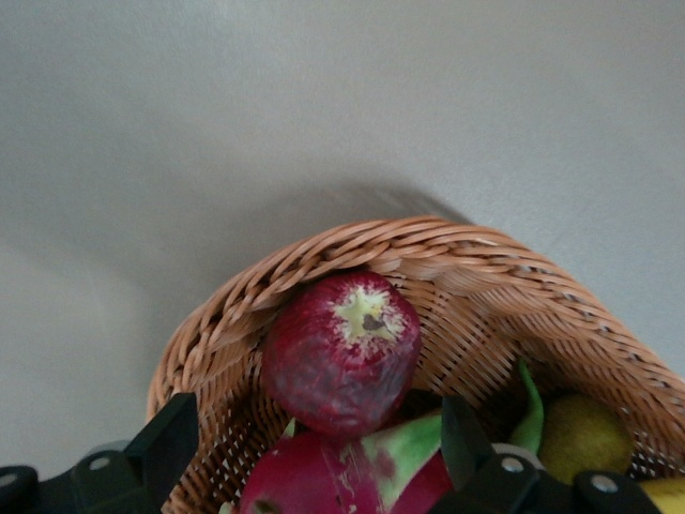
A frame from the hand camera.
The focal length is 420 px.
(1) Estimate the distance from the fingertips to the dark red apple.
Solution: Around 2.8 centimeters, I'd say.
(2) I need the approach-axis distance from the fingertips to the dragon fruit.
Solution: About 1.4 centimeters along the axis.
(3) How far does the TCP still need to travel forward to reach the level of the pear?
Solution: 4.8 centimeters from the fingertips.
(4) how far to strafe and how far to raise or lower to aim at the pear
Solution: Go 13.5 centimeters right and 3.3 centimeters down.
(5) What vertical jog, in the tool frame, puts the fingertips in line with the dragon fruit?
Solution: Offset is 3.6 centimeters down.
